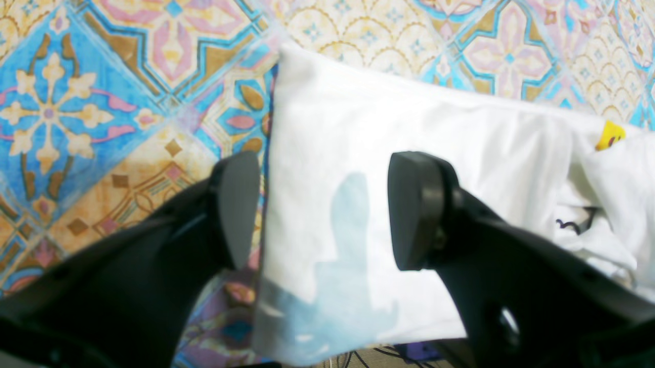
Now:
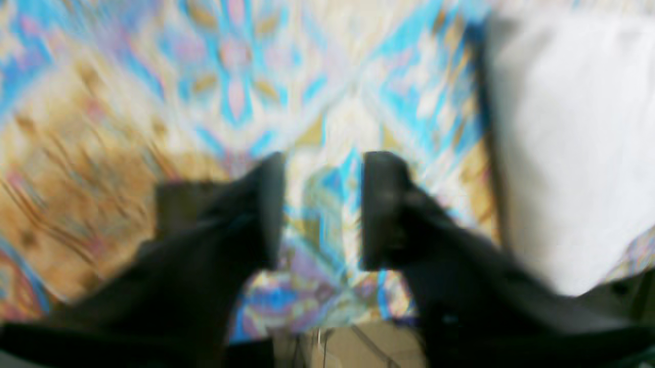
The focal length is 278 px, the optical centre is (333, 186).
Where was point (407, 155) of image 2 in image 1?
hidden
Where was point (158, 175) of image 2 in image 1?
hidden
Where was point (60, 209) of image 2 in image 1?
hidden
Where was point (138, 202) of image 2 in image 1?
hidden
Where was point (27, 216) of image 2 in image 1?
hidden
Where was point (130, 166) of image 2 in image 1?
hidden
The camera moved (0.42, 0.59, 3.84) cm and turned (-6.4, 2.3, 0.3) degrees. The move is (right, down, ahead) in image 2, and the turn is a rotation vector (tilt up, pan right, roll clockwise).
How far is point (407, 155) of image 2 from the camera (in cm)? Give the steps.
In image 1: hidden, so can't triangulate
Depth by eye ≈ 16.1 cm
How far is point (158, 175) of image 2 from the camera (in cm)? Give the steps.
In image 1: hidden, so can't triangulate
Depth by eye ≈ 12.9 cm
